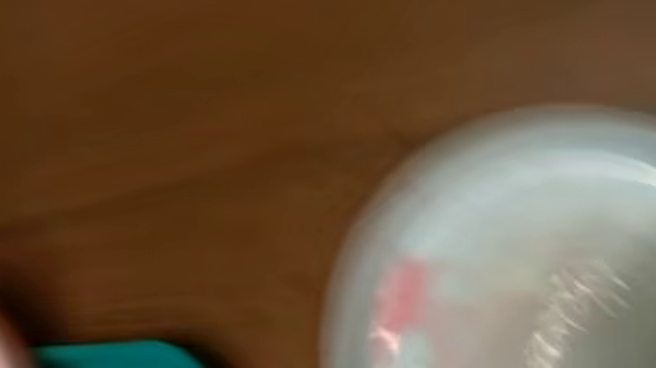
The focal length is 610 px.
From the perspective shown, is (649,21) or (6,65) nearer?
(649,21)

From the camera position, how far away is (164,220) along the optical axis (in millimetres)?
325

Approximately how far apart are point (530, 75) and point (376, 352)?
131 mm

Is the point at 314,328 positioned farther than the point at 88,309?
No

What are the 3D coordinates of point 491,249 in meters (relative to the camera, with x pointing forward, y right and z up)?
(0.229, 0.064, -0.026)

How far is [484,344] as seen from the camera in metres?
0.23

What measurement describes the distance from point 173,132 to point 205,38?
0.05 m

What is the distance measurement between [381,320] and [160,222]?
13.5 centimetres

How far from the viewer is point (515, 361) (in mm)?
222

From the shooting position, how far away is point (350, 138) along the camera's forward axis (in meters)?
0.27

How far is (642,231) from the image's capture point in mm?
202

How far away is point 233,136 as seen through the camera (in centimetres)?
30.6

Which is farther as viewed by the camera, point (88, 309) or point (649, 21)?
point (88, 309)

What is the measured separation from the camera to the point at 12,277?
0.39m

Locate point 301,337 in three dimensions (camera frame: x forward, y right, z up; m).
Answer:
(0.276, -0.011, -0.070)

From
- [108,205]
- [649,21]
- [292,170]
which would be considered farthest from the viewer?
[108,205]

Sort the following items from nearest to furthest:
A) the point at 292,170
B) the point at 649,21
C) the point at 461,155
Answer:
the point at 649,21
the point at 461,155
the point at 292,170

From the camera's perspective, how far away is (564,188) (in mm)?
218

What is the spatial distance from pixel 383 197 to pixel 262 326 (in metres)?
0.09

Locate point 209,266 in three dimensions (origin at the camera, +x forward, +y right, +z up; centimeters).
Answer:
(30.8, -5.7, -4.1)

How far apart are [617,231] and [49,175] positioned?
1.029ft

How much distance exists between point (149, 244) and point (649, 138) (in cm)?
24.7

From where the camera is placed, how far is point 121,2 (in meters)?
0.35
